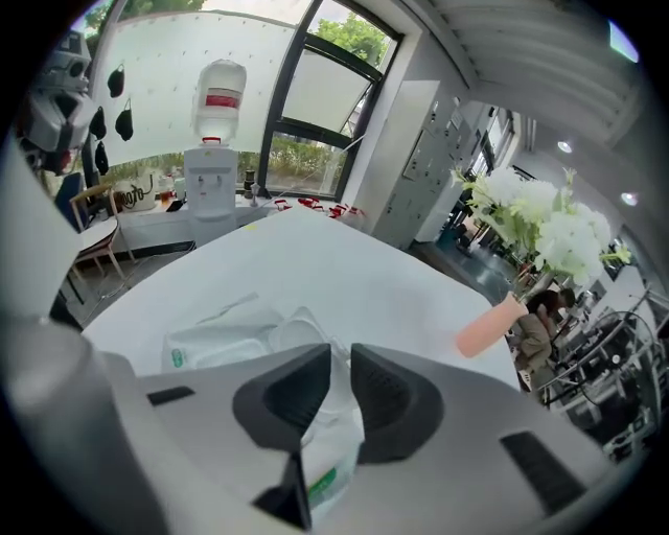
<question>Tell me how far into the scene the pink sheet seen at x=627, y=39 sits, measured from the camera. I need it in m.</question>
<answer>pink sheet not visible</answer>
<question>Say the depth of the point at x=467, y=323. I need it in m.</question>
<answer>0.304</answer>
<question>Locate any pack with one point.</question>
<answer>x=225, y=340</answer>
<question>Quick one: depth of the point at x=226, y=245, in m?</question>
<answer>0.259</answer>
